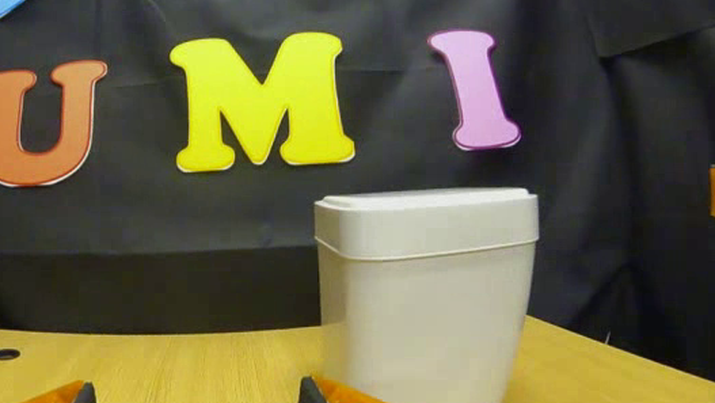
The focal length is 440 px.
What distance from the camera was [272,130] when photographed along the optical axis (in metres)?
0.767

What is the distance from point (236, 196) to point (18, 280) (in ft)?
1.495

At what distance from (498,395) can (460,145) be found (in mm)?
609

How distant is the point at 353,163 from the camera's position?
806mm

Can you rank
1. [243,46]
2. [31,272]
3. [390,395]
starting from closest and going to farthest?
[390,395], [31,272], [243,46]

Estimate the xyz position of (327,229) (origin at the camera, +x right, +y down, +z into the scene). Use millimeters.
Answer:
(-27, 29, 394)

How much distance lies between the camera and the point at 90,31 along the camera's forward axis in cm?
68.3

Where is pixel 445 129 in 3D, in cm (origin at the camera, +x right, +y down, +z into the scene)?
(18.6, -16.0, 86.2)

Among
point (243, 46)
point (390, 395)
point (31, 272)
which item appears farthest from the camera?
point (243, 46)

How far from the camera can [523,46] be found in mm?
922

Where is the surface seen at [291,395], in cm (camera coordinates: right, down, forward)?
(-6.3, 26.2, 46.9)

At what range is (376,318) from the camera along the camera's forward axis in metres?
0.321

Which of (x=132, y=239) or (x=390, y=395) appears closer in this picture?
(x=390, y=395)

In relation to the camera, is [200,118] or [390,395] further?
[200,118]

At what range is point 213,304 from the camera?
689 millimetres

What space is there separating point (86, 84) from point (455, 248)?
73.6cm

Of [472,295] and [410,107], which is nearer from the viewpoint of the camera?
[472,295]

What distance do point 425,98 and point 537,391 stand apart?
629 millimetres

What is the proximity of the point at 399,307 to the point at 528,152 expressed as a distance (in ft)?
2.351

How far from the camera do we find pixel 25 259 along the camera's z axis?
606 mm

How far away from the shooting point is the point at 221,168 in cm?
73.7

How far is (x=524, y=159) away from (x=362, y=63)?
1.358 ft

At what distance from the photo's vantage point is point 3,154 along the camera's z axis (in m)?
0.606
